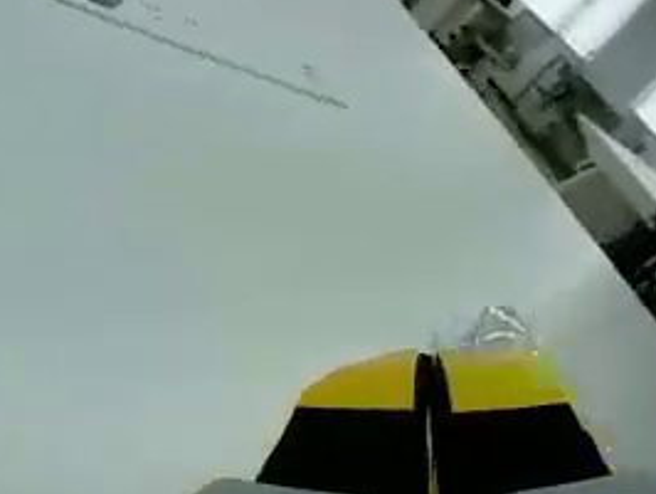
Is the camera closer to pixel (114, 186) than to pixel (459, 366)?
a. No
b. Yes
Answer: a. No
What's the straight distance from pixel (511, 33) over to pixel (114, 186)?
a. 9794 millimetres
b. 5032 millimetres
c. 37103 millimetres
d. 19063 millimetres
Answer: b. 5032 millimetres
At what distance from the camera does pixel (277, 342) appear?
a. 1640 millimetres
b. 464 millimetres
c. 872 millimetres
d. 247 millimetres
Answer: d. 247 millimetres
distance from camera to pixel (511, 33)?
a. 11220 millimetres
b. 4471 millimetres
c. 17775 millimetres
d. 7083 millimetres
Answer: b. 4471 millimetres
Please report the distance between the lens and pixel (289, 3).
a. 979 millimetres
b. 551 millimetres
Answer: b. 551 millimetres
